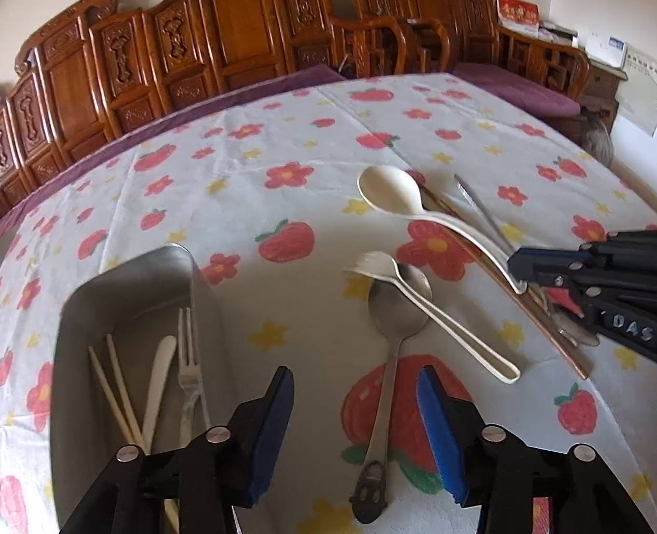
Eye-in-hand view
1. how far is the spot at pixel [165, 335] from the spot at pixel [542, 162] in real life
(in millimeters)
459
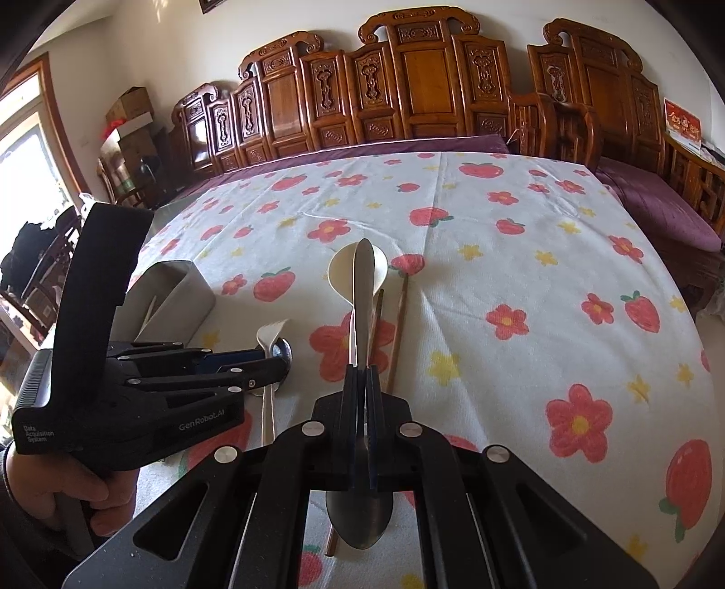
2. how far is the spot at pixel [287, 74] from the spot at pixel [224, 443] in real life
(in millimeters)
1501
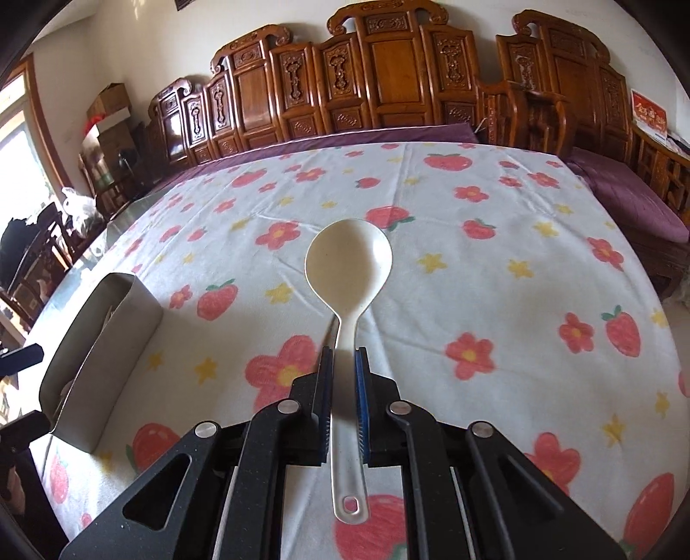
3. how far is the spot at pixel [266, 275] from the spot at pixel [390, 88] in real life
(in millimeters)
1048
